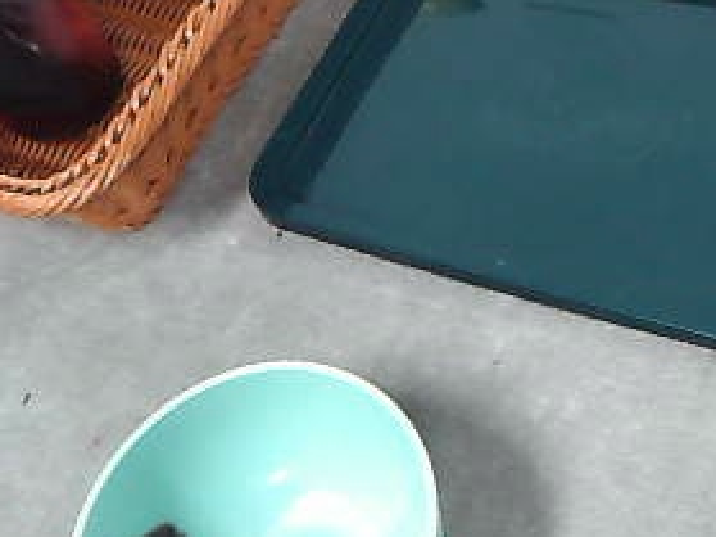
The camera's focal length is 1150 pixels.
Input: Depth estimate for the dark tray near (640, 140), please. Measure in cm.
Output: 44.5 centimeters
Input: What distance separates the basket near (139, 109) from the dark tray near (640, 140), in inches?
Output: 7.7 inches
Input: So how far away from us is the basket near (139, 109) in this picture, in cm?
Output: 46.3 centimeters
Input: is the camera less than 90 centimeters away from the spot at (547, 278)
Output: yep
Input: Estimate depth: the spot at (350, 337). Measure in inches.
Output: 17.7 inches
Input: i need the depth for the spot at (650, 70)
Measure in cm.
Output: 46.2 centimeters
